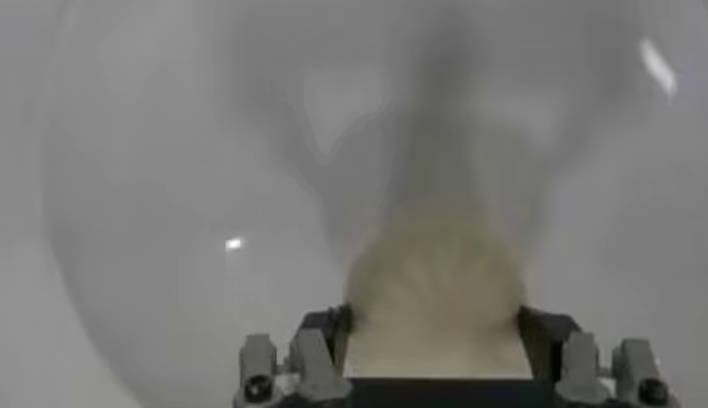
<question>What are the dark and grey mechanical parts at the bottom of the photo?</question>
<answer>The gripper's jaws</answer>
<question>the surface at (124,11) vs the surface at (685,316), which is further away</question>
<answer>the surface at (685,316)</answer>
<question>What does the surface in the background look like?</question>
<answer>Smooth, shiny and pale grey</answer>
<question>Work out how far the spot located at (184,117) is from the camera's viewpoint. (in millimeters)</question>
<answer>270 millimetres</answer>
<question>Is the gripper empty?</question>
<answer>No, it isn't.</answer>
